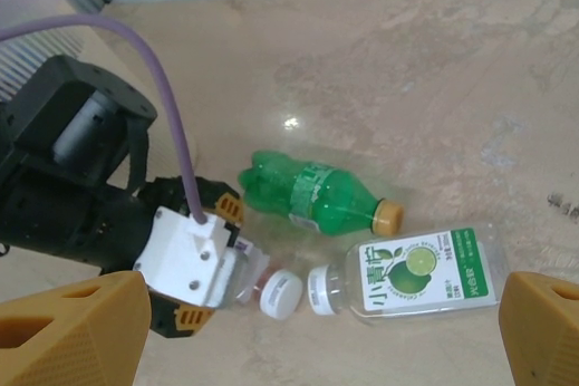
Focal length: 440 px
- Suppose a hand presses on the camera-view right side of the tan cap near <388, 212> and shoves it sideways; will the tan cap near <388, 212> go toward the gripper or away from the gripper?
[A] toward the gripper [B] away from the gripper
- A
- If you faced the camera, which of your ears, right or left, would be farther from the tan cap near <388, 212>?
[A] left [B] right
- B
